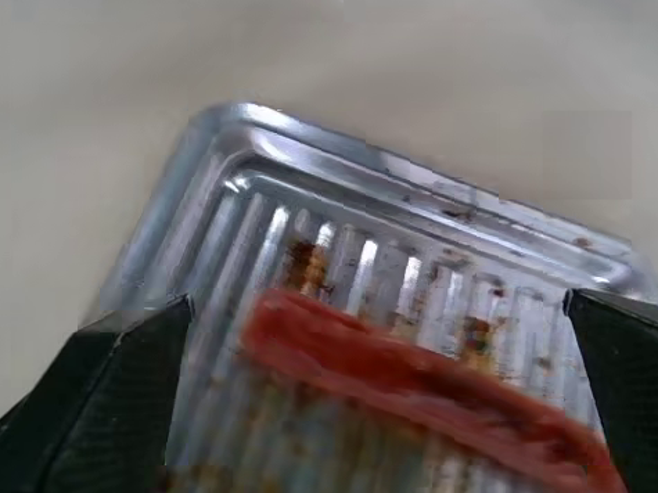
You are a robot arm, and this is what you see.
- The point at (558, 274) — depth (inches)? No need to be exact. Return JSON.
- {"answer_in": 6}
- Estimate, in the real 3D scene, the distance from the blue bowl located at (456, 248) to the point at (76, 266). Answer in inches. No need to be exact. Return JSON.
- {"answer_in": null}
